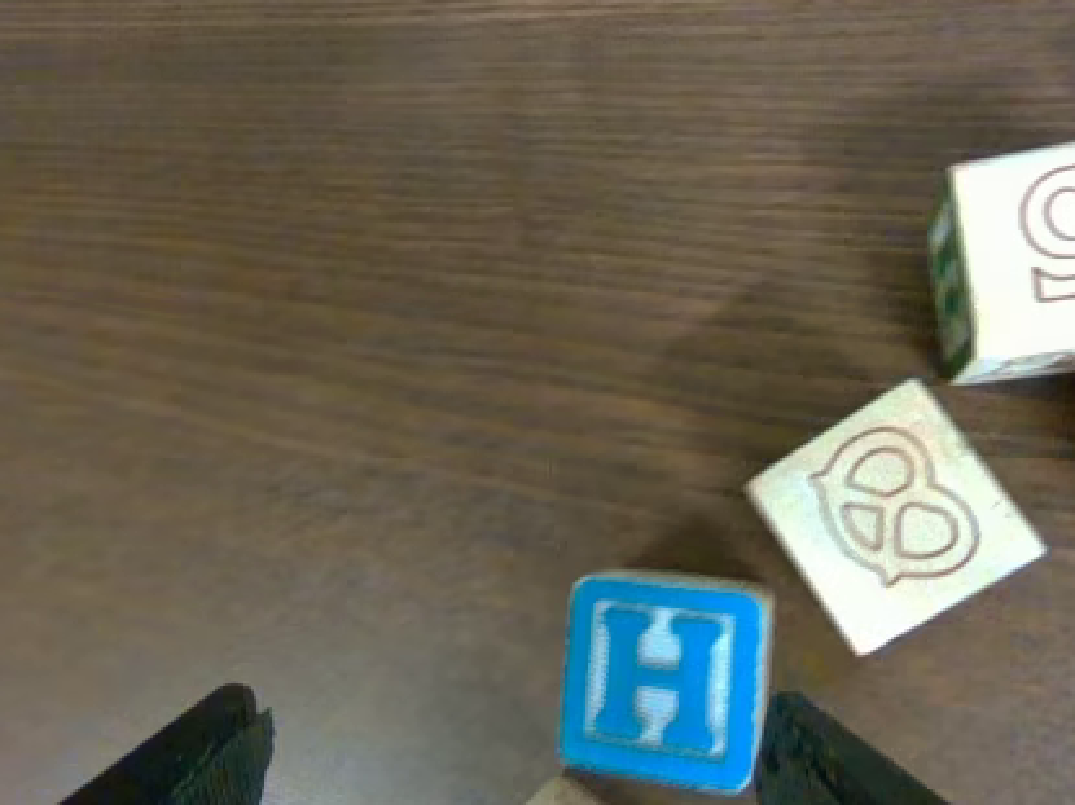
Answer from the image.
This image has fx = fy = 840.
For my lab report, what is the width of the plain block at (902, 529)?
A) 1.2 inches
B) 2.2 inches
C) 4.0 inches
A
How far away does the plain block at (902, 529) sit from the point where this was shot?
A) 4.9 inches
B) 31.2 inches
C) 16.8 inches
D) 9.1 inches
A
